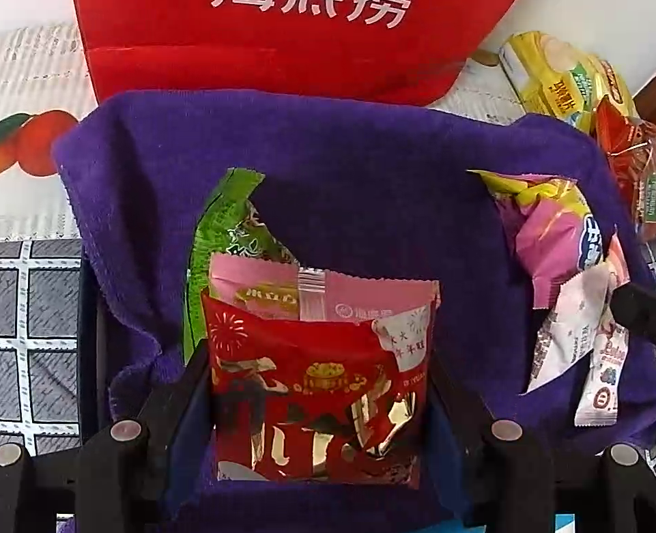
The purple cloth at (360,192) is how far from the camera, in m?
Maybe 0.229 metres.

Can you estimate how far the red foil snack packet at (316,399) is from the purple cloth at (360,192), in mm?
~154 millimetres

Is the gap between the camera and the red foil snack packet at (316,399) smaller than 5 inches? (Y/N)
Y

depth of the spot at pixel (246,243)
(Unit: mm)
144 millimetres, roughly.

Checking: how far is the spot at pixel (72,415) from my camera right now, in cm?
About 15.2 centimetres.

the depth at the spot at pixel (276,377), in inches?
Close to 3.7 inches.

